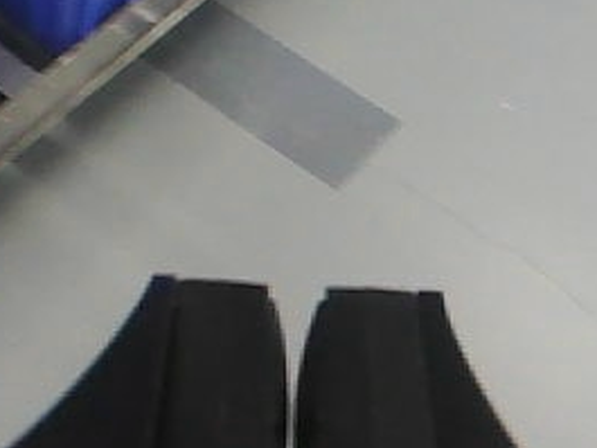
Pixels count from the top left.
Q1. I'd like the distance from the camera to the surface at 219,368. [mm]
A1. Its depth is about 115 mm.

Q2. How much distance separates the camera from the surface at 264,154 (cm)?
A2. It's roughly 134.9 cm from the lens.

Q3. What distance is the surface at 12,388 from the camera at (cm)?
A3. I'd say 110.8 cm.

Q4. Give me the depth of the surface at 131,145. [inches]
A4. Depth: 52.4 in.

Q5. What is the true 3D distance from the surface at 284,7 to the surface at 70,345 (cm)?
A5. It comes to 60.4 cm.

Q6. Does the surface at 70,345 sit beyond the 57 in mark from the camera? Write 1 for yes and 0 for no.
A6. 0

